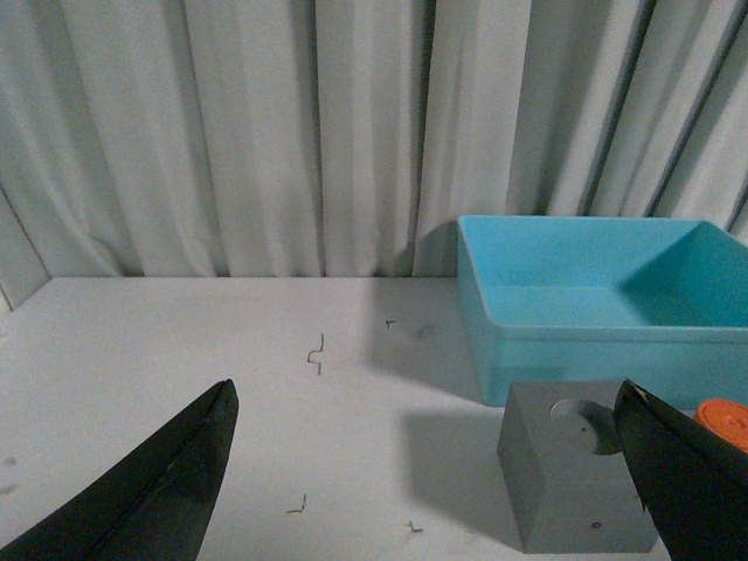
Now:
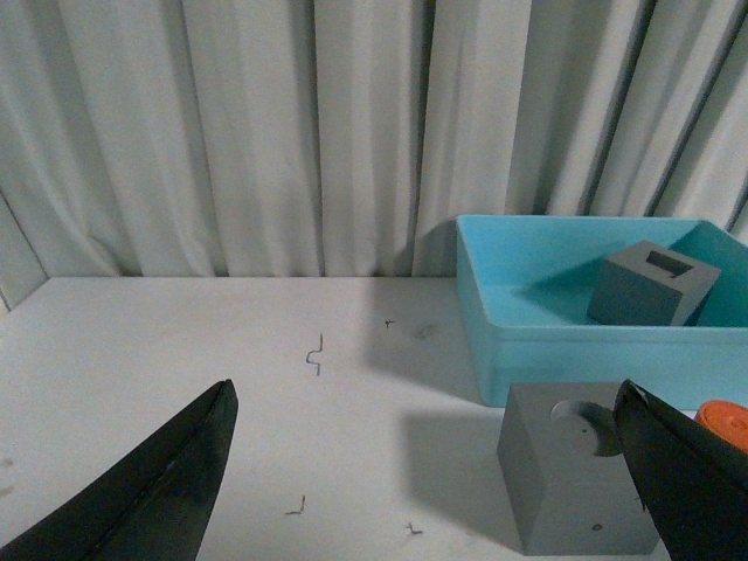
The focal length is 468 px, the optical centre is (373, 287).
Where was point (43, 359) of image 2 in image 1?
[46, 358]
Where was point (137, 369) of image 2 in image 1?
[139, 369]
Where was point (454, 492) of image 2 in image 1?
[454, 491]
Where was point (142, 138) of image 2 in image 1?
[144, 139]
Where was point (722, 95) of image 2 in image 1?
[722, 96]
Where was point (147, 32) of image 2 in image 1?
[150, 33]
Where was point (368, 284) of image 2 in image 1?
[369, 284]
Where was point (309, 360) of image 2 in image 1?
[310, 360]
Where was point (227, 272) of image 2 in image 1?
[228, 273]
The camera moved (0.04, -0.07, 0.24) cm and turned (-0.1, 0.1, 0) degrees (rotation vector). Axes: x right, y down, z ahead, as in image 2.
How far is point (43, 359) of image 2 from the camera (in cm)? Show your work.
Same point in image 1: (46, 358)
Lens distortion: small
Without the rotation = (46, 358) rotated by (0.1, -0.1, 0) degrees = (45, 357)
Shift in x = 45 − 43 = 2 px, too small to triangulate
Depth by eye ≈ 50.7 cm
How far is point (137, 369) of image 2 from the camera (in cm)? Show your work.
Same point in image 1: (139, 369)
Lens distortion: small
Without the rotation = (139, 369) rotated by (0.1, -0.1, 0) degrees = (138, 368)
Shift in x = 138 − 137 = 1 px, too small to triangulate
Depth by eye ≈ 49.3 cm
